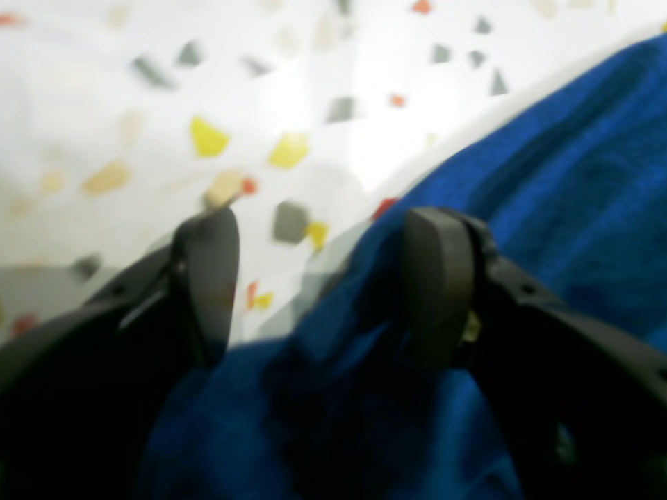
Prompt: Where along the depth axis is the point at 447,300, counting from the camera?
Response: around 83 millimeters

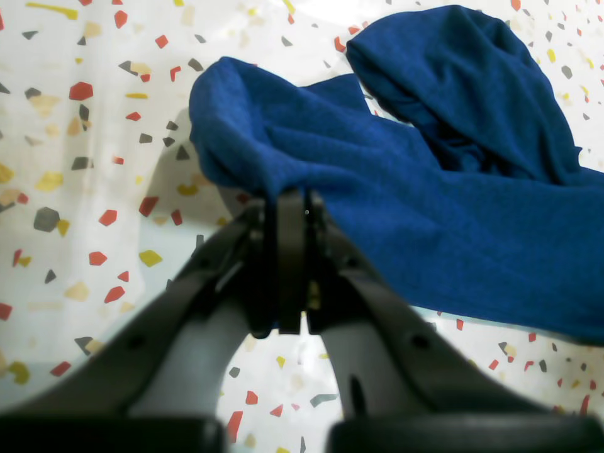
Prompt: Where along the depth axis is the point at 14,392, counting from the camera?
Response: around 174 millimeters

